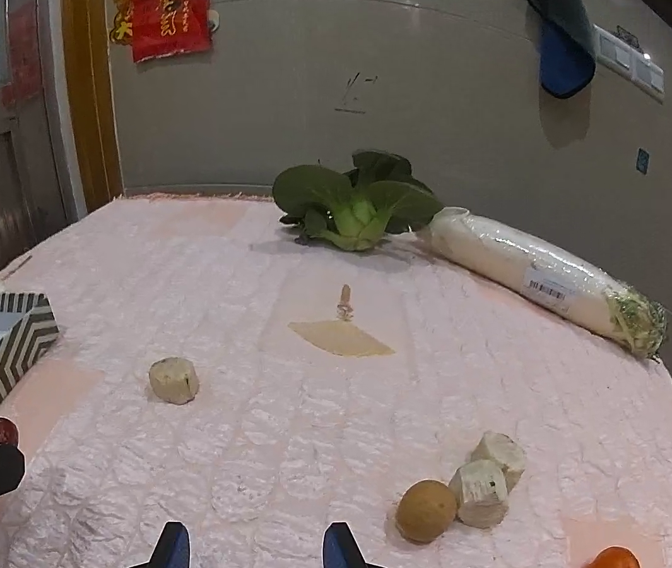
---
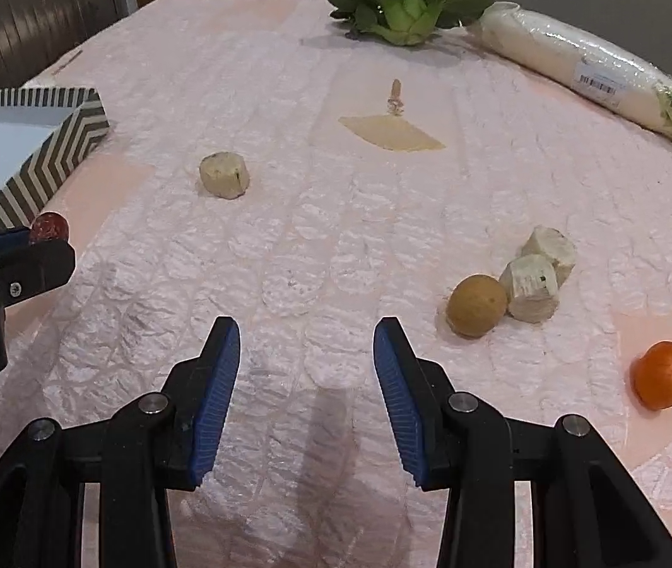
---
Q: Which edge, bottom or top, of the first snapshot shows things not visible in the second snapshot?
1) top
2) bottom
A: 1
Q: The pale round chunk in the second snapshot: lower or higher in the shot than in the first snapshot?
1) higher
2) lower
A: 1
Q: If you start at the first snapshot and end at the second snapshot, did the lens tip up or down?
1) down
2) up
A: 1
